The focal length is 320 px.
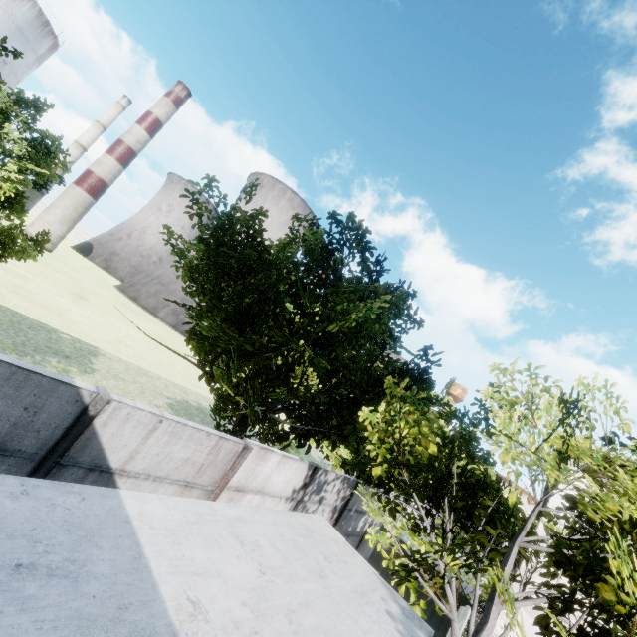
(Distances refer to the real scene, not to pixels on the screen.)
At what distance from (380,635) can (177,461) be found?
3.55 meters

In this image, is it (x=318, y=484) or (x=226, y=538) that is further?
(x=318, y=484)

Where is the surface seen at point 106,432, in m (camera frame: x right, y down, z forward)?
(-2.78, 1.50, 4.19)

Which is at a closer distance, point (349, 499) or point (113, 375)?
point (349, 499)

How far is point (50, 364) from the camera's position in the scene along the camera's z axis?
538 inches

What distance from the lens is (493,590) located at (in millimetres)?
5633

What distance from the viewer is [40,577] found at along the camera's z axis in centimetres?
182

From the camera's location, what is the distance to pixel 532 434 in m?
5.84

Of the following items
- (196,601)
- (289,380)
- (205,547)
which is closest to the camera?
(196,601)

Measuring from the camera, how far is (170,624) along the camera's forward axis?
2055 mm

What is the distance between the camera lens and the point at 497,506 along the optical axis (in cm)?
743

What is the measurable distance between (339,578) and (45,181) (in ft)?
42.1

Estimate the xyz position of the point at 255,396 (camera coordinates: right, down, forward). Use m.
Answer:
(-1.60, 1.98, 8.09)

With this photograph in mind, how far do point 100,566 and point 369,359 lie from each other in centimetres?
642

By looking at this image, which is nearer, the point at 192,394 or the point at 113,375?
the point at 113,375

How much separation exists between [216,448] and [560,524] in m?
16.0

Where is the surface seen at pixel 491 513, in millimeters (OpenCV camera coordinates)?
(3982, 4487, 7344)

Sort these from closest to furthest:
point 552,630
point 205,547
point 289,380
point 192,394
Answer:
point 205,547, point 552,630, point 289,380, point 192,394

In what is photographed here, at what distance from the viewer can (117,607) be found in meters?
1.94

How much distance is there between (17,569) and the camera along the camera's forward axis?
1.78 meters

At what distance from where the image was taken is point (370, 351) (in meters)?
7.89

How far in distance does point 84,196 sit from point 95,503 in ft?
219

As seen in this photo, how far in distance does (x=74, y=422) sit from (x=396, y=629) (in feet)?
15.1
